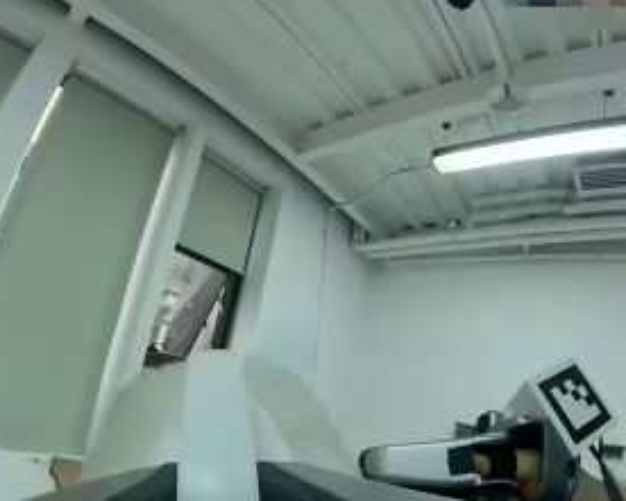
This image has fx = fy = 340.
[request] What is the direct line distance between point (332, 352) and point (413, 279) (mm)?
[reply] Approximately 1088 mm
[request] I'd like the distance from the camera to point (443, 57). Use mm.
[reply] Approximately 1869 mm
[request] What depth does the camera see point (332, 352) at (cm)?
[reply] Approximately 300.0 cm
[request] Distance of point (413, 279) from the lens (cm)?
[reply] Approximately 342.1 cm
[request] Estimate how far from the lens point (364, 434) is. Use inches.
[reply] Approximately 117.9 in
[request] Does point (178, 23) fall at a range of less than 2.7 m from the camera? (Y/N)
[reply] Y
